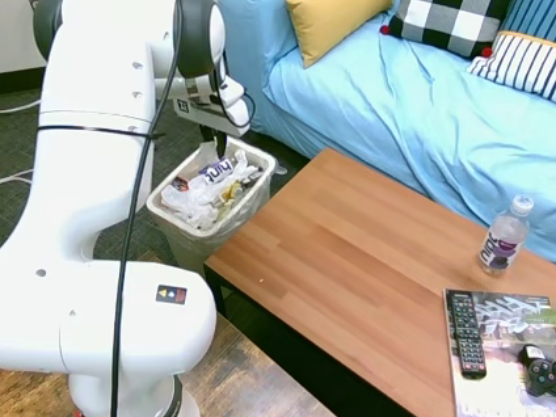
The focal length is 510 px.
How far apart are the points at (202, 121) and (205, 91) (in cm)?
19.5
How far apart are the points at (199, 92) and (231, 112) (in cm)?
11.5
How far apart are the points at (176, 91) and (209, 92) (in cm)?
6.2
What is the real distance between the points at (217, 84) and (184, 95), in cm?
6.7
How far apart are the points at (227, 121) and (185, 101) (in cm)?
12.7
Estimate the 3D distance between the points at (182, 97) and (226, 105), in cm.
10.8
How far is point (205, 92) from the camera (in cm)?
98.7
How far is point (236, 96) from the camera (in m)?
1.09
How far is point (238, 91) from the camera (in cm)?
109.2
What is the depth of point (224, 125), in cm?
113.0
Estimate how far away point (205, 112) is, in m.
1.15
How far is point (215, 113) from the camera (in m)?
1.13
